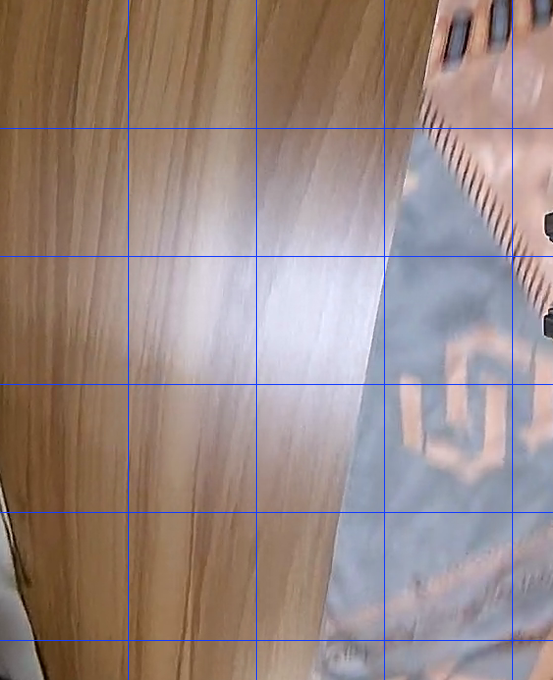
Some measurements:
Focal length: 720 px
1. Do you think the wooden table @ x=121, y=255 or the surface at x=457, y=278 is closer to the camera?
the surface at x=457, y=278
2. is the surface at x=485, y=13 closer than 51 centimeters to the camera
yes
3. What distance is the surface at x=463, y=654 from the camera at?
about 27.6 centimeters
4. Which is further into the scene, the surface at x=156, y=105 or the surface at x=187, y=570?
the surface at x=187, y=570
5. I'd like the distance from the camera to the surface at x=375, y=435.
about 27.3 centimeters
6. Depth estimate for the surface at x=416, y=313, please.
about 25.4 centimeters
